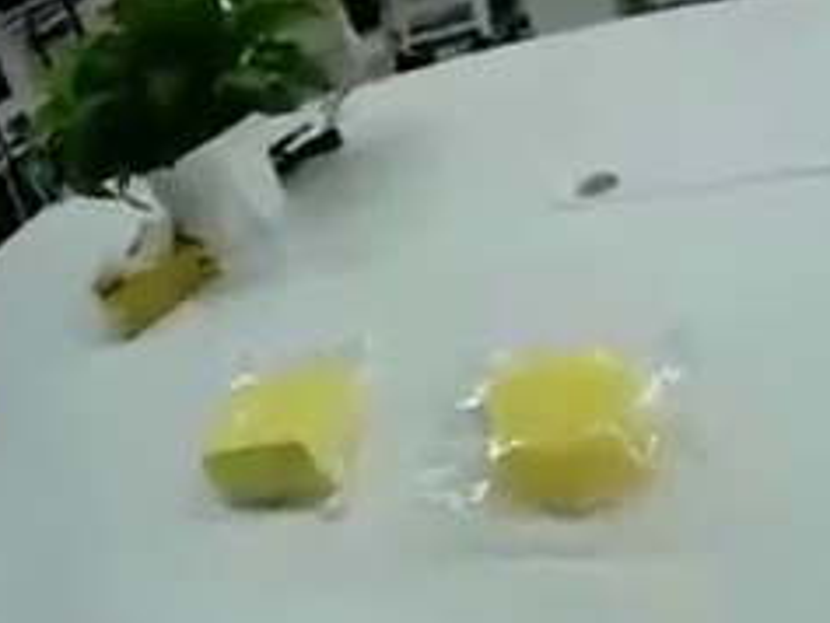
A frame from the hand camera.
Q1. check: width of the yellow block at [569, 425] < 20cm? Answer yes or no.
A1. Yes.

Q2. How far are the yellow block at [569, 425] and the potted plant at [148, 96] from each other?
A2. 59.1cm.

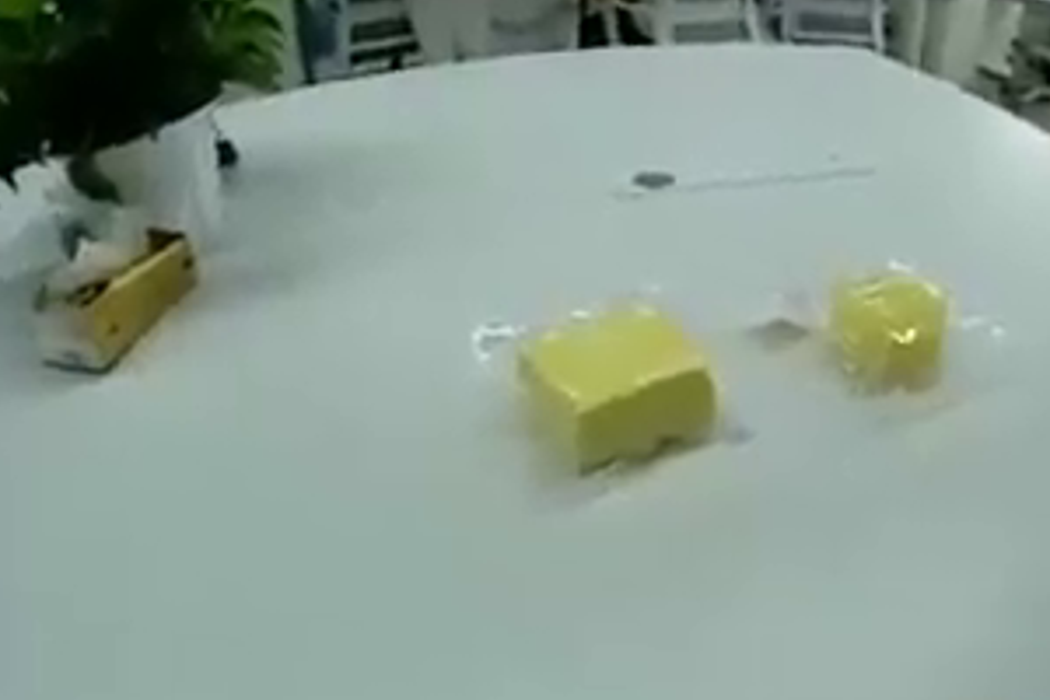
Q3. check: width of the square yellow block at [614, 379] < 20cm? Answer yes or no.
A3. Yes.

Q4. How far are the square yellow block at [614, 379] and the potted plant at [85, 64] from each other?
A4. 48.1cm.

